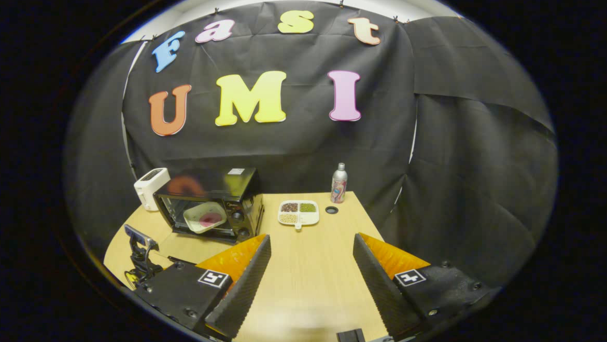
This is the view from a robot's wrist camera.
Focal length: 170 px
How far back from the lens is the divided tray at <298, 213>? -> 23.6 in
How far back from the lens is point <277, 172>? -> 32.8 in
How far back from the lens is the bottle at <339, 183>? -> 26.3 in
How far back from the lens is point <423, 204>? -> 28.3 in
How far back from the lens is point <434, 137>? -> 25.2 in
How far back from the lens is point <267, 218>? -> 23.0 in
